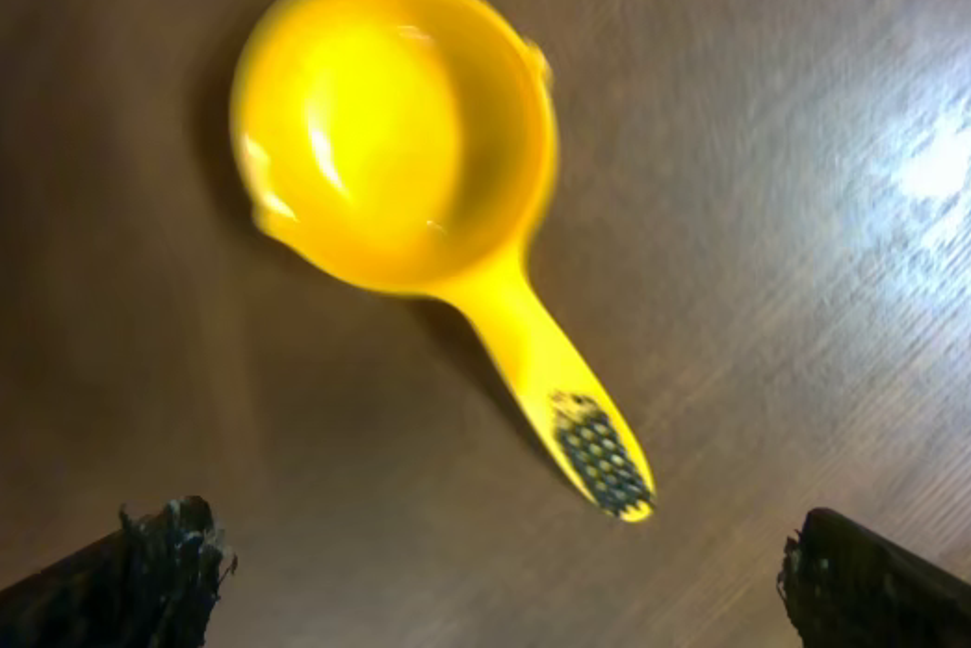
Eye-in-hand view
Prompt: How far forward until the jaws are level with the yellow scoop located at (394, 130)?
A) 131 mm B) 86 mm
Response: B

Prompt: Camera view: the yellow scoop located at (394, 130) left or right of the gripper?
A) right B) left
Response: B

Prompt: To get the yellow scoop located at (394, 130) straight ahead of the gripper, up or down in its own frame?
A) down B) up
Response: B

